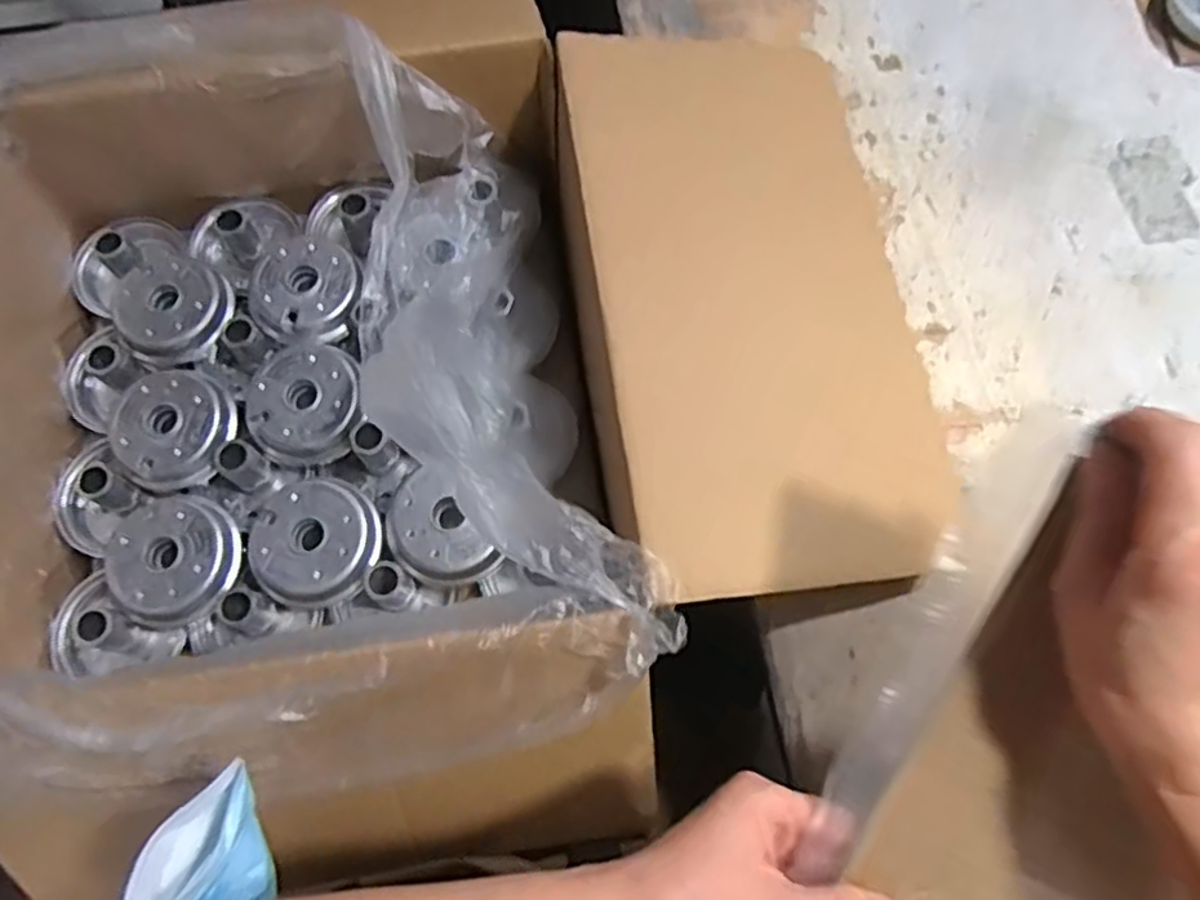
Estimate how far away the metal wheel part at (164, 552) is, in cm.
54.4
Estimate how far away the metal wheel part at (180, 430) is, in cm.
57.4
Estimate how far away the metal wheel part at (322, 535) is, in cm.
54.8
